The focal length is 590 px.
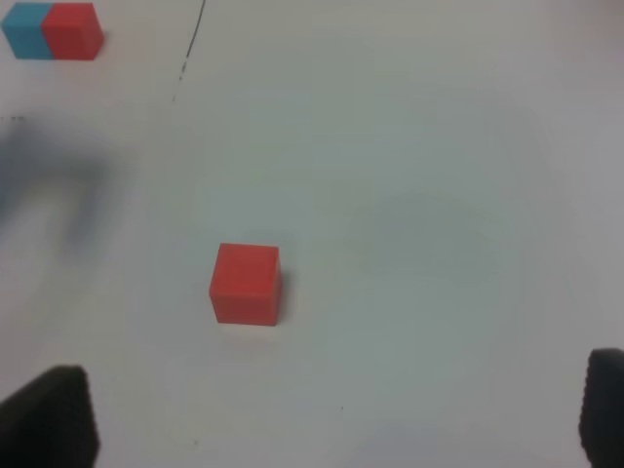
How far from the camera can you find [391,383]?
13.34 inches

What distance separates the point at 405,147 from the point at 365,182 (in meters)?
0.051

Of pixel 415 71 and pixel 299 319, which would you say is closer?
pixel 299 319

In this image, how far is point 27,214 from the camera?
1.365ft

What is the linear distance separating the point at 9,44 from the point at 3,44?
0.108 feet

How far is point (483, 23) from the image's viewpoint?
22.73 inches

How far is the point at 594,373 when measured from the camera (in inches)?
4.53

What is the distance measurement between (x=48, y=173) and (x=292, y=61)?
229 mm

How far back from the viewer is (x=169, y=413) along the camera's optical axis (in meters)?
0.327

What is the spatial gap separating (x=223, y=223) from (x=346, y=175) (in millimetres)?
100

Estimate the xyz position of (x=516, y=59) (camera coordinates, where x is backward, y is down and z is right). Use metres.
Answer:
(-0.540, -0.158, 0.182)

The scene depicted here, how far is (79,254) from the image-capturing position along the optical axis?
0.395m

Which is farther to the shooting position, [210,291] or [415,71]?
[415,71]

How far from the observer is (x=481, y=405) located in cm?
33.1

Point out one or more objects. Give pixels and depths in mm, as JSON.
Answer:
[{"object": "template", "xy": [55, 30], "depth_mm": 509}, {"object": "red block", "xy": [246, 284], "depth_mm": 335}]

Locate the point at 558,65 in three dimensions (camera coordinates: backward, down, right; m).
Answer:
(-0.534, -0.151, 0.217)

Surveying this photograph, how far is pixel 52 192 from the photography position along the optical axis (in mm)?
430
